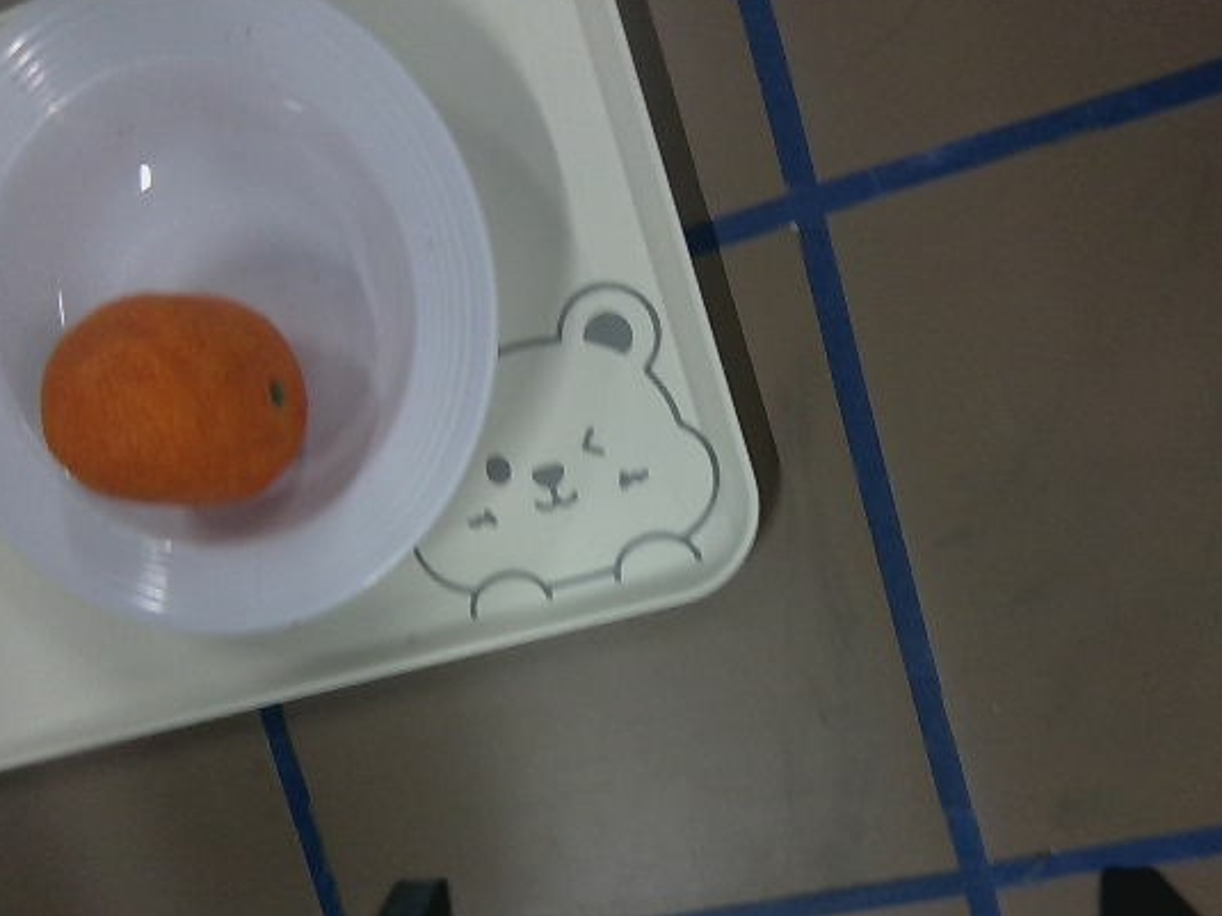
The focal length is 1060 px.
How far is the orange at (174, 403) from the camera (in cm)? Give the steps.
True size ~ 6.3 cm
Endpoints: (174, 295), (174, 501)
Size in the image = 501 - 295 = 206 px
Depth = focal length * true size / size in the image = 1060 * 6.3 / 206 = 32.4 cm
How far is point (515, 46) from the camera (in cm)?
34.6
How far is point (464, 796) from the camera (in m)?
0.40
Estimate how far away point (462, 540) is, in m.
0.38
